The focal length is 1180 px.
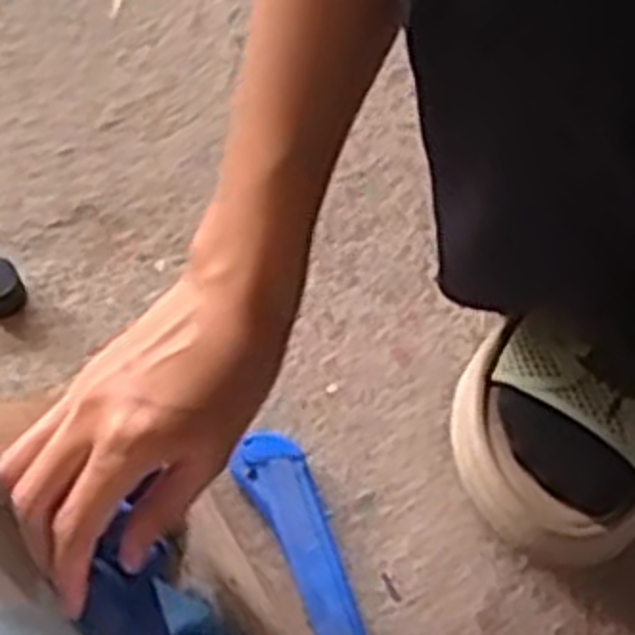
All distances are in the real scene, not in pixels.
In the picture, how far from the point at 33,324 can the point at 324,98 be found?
0.231 meters

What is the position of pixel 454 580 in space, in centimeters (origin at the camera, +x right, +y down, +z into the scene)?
(6.2, 12.0, 54.0)

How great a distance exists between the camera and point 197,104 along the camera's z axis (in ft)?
2.147

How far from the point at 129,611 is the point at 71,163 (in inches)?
10.44

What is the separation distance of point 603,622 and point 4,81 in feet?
1.406

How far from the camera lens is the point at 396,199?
628 mm

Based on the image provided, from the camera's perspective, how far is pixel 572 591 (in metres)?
0.536

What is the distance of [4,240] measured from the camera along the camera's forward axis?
2.033 ft

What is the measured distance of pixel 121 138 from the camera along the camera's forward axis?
0.646 meters

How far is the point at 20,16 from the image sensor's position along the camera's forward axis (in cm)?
68.5

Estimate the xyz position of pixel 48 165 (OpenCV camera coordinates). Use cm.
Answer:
(-14.6, -8.2, 64.0)

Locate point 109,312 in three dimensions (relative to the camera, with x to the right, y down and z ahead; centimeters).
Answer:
(-10.5, -0.2, 59.8)

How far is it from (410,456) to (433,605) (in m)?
0.071

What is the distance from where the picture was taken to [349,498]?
0.557 metres

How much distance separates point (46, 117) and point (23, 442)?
269 mm

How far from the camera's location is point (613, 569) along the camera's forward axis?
0.538m

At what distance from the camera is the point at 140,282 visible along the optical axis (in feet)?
1.984
